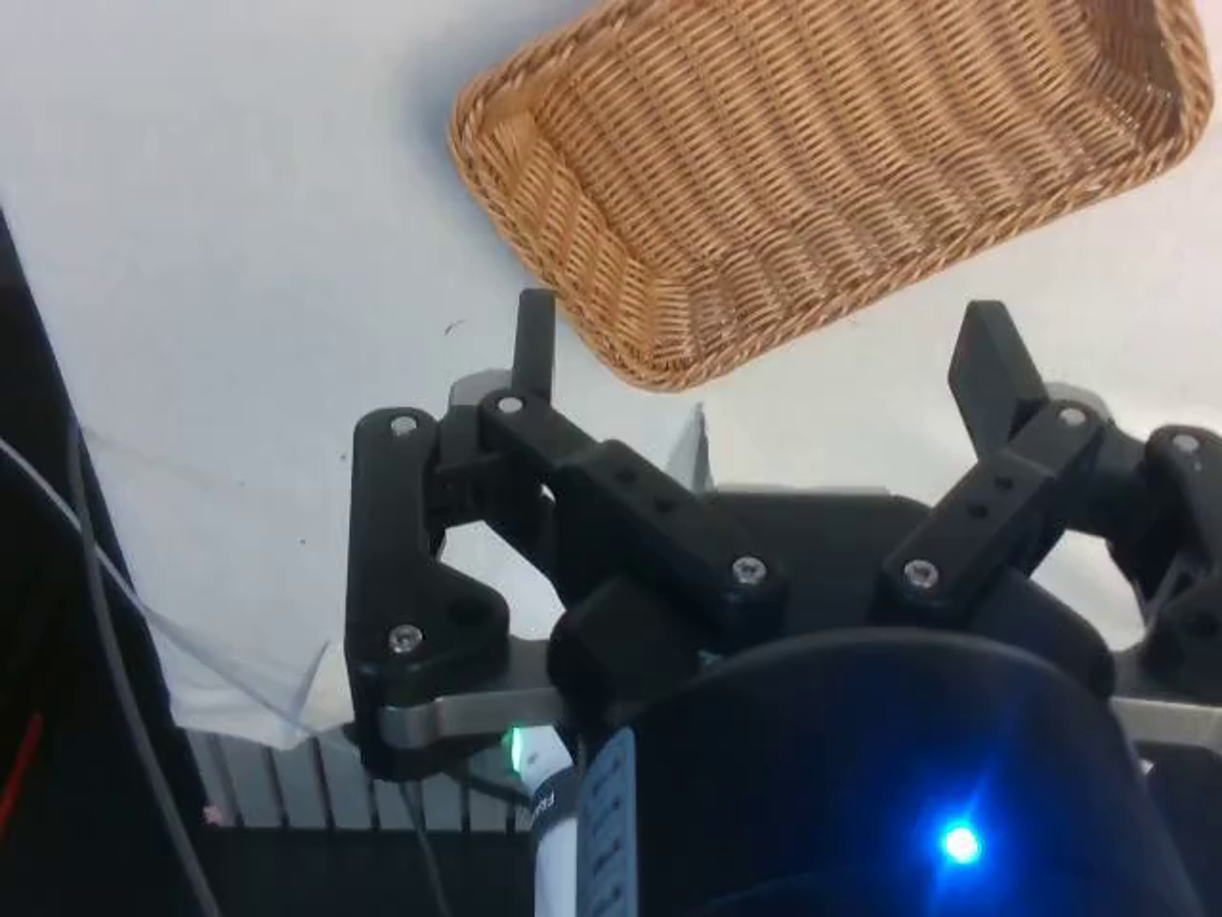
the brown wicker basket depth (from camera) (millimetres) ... 581
